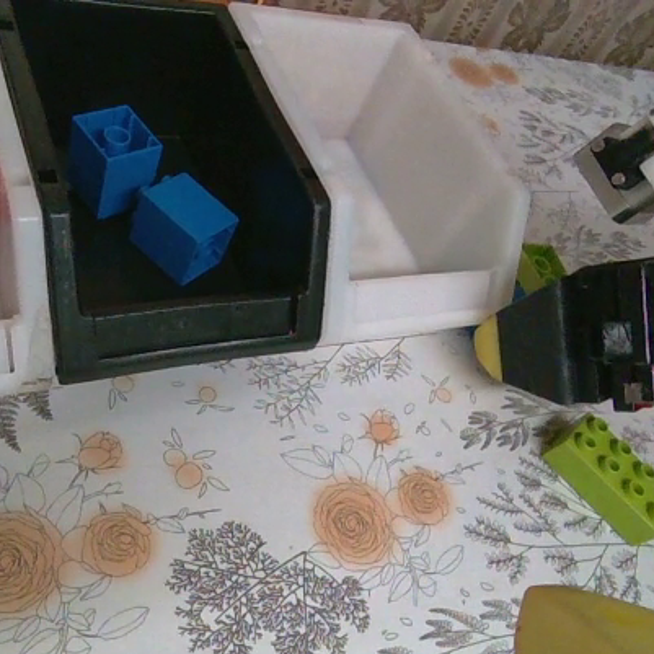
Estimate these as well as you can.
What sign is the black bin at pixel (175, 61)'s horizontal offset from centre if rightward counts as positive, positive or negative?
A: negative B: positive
A
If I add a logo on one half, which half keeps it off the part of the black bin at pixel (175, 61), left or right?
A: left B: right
B
